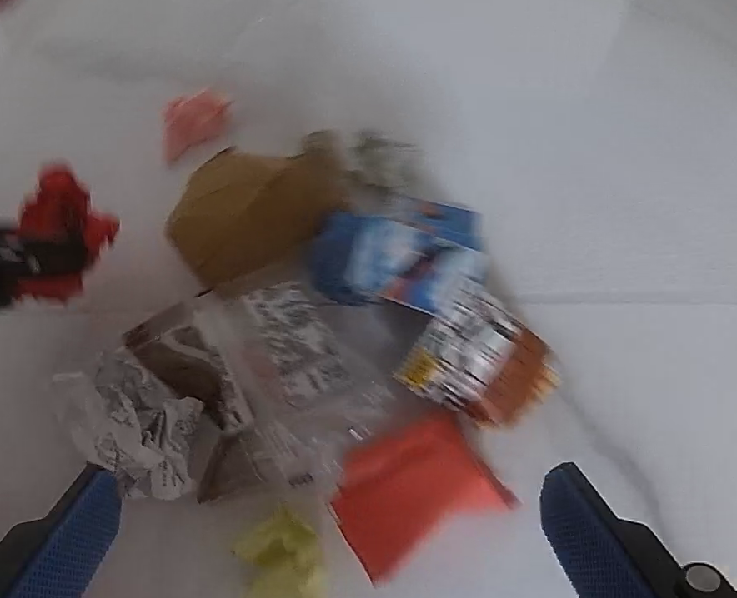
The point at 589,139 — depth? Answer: About 31.7 centimeters.
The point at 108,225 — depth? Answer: About 22.3 centimeters.
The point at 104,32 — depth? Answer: About 39.0 centimeters.
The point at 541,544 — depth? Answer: About 20.3 centimeters.
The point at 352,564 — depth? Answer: About 20.0 centimeters.
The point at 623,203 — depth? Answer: About 29.2 centimeters.
